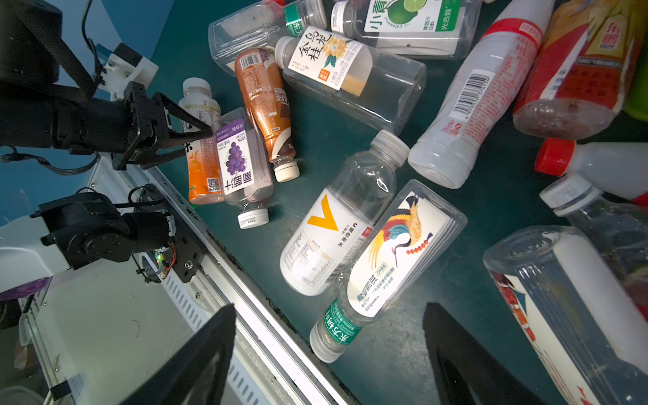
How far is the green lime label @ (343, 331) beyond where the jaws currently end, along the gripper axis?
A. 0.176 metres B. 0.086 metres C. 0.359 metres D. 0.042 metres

B

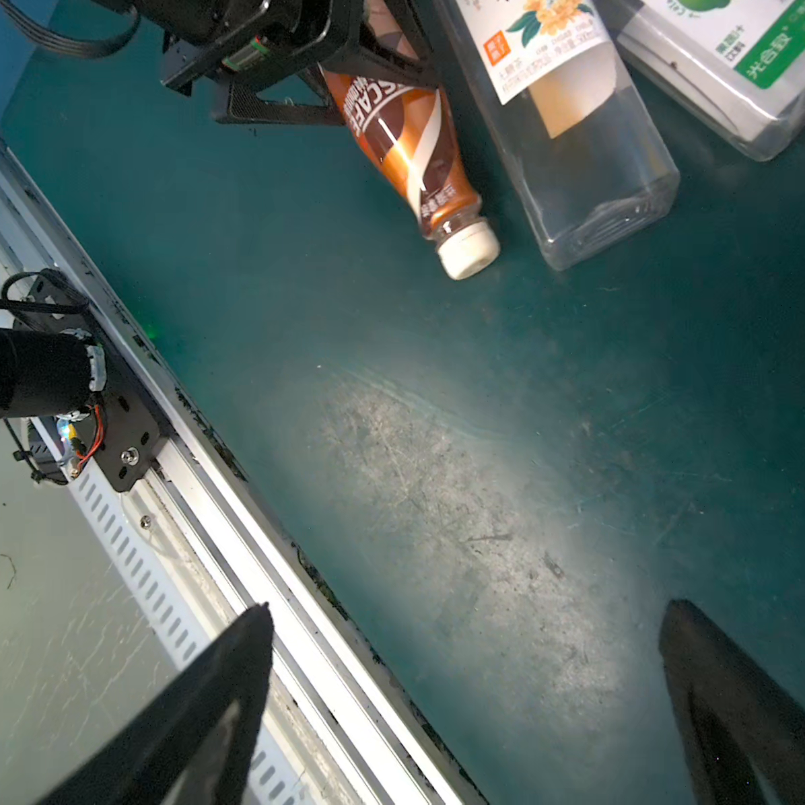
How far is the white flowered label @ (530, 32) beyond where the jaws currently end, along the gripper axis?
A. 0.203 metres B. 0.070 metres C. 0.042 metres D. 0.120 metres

A

